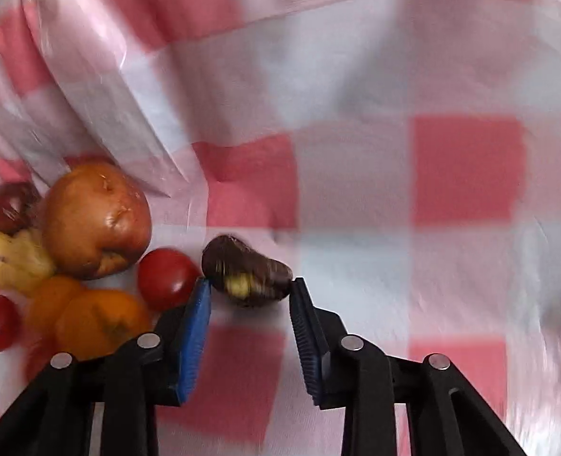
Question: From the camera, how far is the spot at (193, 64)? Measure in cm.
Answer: Approximately 10.4 centimeters.

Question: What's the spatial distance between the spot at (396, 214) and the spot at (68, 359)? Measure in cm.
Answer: Approximately 14.3 centimeters.

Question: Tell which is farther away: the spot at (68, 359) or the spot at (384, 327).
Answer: The spot at (384, 327).

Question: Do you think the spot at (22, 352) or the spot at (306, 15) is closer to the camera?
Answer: The spot at (306, 15).

